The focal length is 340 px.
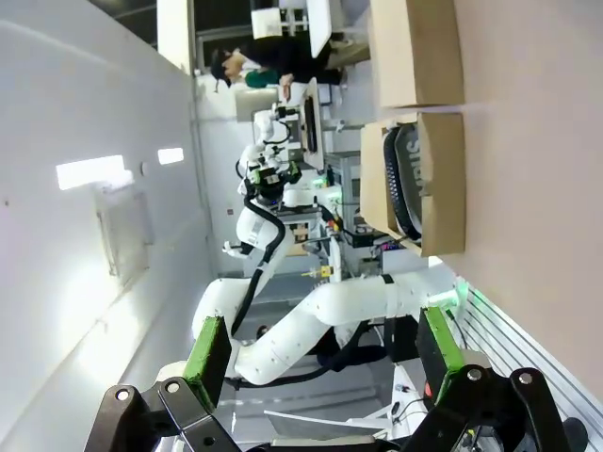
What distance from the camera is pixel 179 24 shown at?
498.1 cm

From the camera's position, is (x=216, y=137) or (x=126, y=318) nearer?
(x=126, y=318)

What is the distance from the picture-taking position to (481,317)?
0.731 m

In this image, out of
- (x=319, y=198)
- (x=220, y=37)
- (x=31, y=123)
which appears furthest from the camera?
(x=220, y=37)

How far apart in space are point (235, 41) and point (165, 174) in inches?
129.37

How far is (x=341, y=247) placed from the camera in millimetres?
2523

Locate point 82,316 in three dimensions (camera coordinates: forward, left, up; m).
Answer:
(1.971, 1.495, -0.573)

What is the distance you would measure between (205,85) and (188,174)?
1.885 m

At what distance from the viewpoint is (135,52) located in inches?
123.17

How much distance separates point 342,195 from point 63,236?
189.8 centimetres

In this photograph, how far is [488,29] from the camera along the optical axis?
1.227 feet

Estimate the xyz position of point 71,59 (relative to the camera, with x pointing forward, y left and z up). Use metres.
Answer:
(1.928, 1.722, 1.295)

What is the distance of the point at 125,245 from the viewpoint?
9.272 feet

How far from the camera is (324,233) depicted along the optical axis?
290.8 cm

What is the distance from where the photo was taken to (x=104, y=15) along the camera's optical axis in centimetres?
232.4

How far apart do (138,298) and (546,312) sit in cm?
320.1

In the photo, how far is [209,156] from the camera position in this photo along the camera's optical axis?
6066 mm

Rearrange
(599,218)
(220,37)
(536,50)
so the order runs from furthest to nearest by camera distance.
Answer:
(220,37), (536,50), (599,218)

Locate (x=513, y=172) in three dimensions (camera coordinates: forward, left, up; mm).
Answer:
(399, -285, 81)

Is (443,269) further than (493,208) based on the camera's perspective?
Yes

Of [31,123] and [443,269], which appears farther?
[31,123]

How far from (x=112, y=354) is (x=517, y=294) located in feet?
8.821

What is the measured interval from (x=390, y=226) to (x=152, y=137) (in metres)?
3.732
